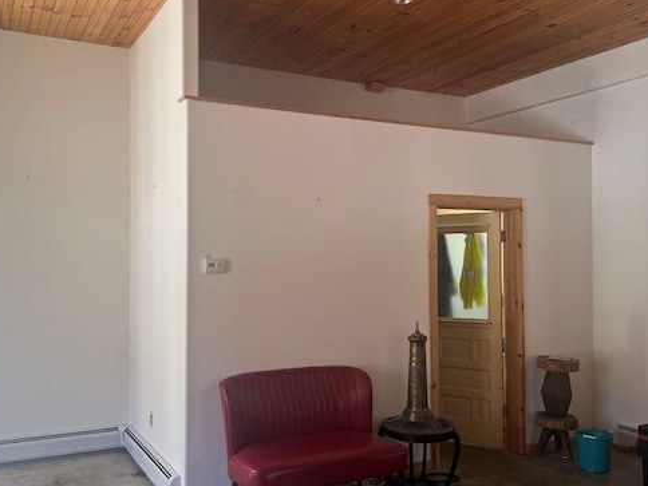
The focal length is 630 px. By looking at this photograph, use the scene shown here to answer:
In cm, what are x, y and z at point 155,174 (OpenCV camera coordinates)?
(-120, -49, 443)

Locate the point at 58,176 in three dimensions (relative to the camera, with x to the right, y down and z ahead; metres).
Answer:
(-2.10, -0.53, 4.88)

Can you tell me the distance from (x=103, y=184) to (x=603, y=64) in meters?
4.28

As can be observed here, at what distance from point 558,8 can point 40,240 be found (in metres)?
4.19

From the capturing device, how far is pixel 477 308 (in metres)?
5.29

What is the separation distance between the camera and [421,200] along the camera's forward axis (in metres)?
4.61

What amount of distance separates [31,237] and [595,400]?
4773mm

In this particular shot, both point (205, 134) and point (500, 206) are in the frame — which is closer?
point (205, 134)

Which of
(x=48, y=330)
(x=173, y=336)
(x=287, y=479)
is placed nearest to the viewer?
(x=287, y=479)

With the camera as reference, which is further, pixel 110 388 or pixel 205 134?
pixel 110 388

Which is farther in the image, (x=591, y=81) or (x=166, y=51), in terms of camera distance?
(x=591, y=81)

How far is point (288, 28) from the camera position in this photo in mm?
4814

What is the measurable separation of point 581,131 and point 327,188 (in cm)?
267

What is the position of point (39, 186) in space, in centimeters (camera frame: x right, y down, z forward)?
(-221, -44, 481)

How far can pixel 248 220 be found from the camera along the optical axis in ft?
12.9

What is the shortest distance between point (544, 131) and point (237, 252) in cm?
345

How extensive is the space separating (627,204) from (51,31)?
476cm

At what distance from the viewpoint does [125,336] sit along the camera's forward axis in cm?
508

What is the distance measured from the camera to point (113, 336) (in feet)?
16.5

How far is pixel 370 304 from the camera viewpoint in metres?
4.38

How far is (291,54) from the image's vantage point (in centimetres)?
543

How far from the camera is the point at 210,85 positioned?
18.3 ft

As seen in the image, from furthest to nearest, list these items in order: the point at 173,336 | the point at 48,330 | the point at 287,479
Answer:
the point at 48,330 → the point at 173,336 → the point at 287,479
